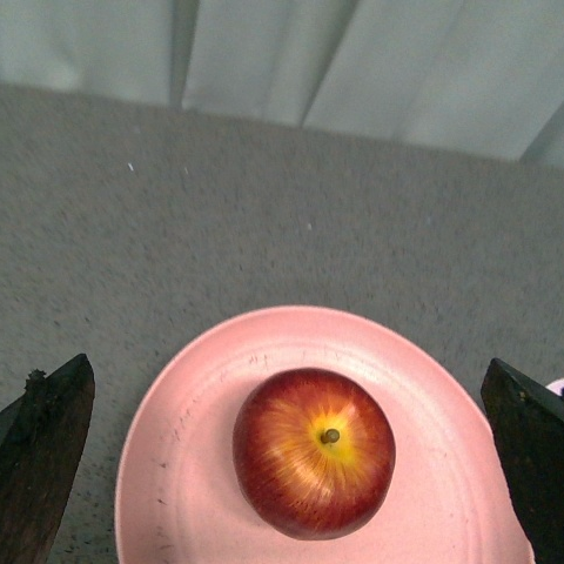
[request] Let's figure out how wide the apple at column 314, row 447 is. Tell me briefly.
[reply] About 0.076 m.
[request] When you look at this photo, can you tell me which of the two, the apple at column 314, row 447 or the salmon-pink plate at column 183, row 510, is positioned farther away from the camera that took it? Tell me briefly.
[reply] The salmon-pink plate is further.
